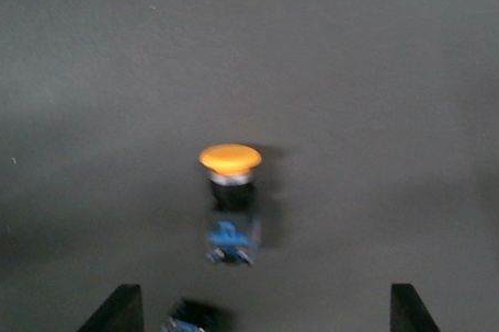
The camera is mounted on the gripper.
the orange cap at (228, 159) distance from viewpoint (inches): 11
